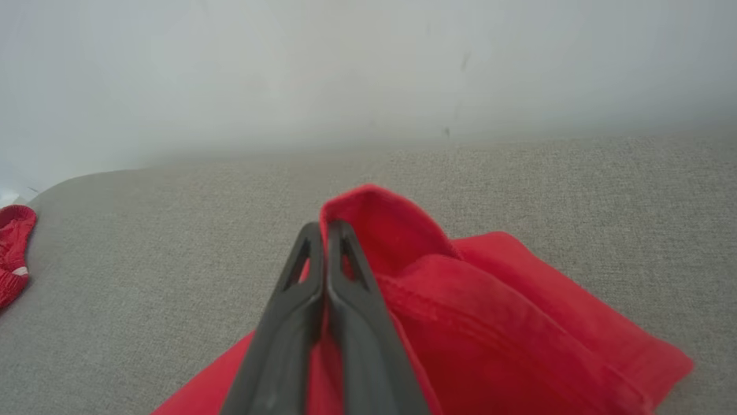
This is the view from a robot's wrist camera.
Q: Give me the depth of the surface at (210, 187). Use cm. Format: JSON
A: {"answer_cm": 30.8}
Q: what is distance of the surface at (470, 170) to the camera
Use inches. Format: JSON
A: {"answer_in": 10.4}
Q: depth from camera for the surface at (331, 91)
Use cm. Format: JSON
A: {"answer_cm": 43.3}
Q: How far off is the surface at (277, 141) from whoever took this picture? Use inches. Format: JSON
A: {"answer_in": 20.0}
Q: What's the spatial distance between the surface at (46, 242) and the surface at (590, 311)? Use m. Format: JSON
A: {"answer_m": 0.388}
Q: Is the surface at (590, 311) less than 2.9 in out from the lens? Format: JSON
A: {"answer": false}
